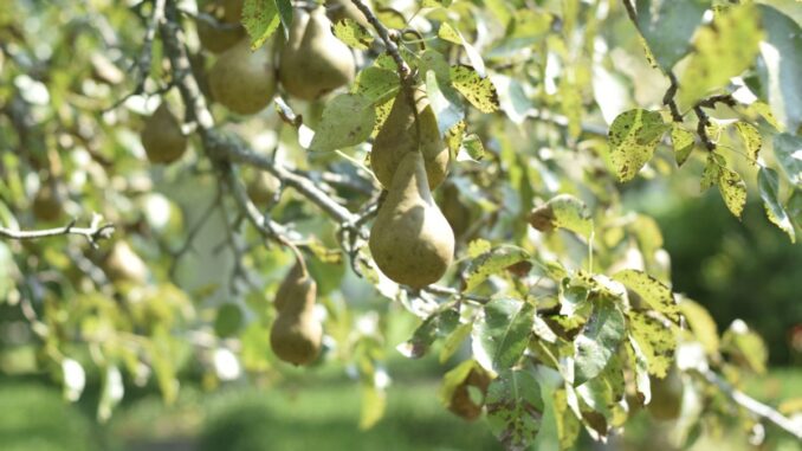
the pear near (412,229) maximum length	0.1 m.
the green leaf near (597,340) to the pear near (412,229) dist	0.2 m.
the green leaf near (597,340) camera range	1.3 m.
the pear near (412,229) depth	1.2 m.
